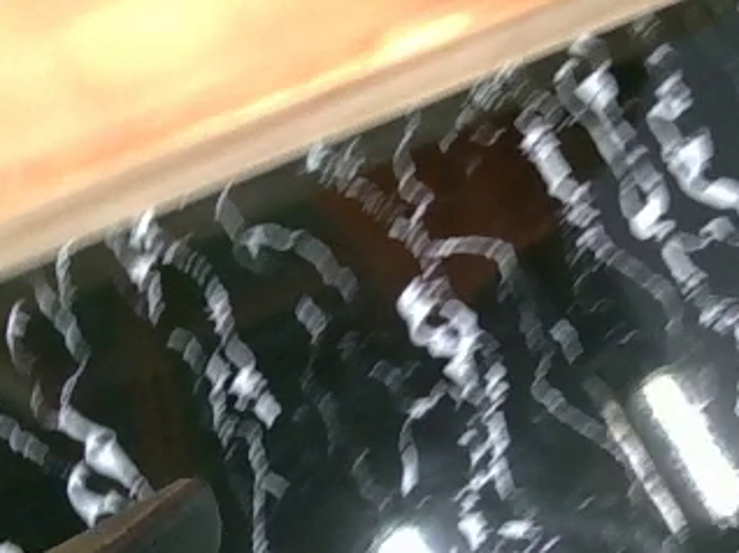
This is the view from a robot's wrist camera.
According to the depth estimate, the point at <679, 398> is 43cm from the camera.
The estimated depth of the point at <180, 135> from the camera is 40cm.
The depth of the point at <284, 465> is 40cm.
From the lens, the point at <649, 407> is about 43cm away.
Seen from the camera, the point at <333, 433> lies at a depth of 41cm.
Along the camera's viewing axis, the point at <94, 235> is 43cm out.
